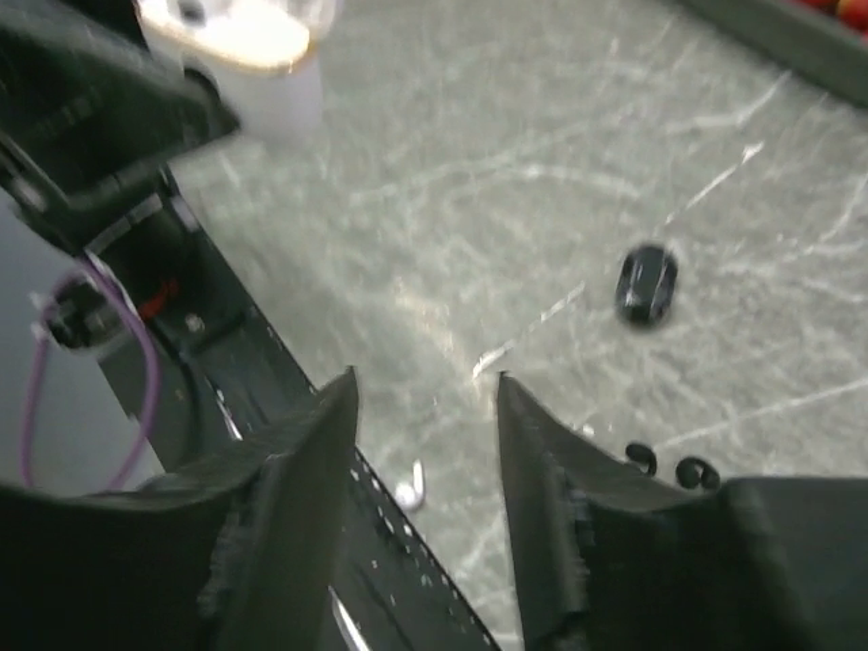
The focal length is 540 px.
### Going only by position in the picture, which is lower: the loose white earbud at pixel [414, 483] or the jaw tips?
the loose white earbud at pixel [414, 483]

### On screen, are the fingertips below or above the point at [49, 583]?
above

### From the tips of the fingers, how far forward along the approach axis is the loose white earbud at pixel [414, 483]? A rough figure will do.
about 7 centimetres

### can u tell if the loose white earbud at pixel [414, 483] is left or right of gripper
left

